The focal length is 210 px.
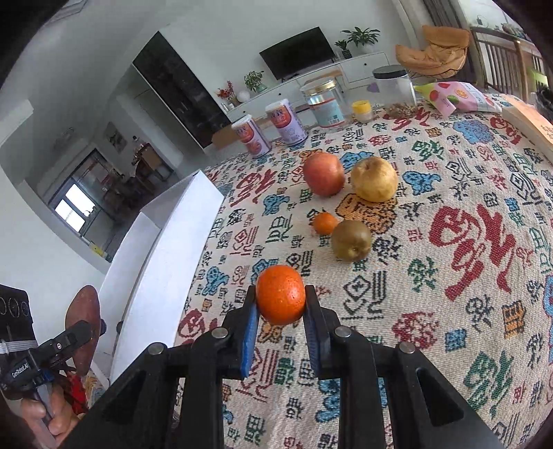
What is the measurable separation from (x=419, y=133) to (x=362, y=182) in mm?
221

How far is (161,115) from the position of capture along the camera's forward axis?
11.384ft

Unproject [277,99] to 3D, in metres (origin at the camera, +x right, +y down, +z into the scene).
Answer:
(-0.029, -1.865, 2.453)

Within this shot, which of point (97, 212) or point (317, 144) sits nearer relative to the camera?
point (317, 144)

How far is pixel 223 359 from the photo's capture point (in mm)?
70

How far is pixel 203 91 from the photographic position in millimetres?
2481

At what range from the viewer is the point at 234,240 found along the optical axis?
1.287 feet

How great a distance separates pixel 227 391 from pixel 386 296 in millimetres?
222

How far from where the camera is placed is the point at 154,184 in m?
3.914

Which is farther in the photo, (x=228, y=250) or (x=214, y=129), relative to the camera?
(x=214, y=129)

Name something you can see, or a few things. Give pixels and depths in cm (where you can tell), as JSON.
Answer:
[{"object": "clear canister", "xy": [394, 90]}, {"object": "brown-green pear", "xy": [352, 240], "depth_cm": 21.8}, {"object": "snack bag", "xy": [456, 97]}, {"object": "red apple", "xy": [324, 173], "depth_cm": 29.5}, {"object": "yellow pear", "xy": [374, 179], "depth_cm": 24.4}, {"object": "glass jar", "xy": [325, 104]}]

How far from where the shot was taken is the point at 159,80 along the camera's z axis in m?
2.312

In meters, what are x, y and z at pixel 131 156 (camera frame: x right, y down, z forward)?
(-3.495, -1.905, 3.844)

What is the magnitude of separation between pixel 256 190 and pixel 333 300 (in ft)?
1.031

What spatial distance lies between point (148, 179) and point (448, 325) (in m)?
4.898

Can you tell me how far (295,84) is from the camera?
222.6 centimetres

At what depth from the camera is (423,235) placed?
213mm

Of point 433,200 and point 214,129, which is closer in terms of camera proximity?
point 433,200
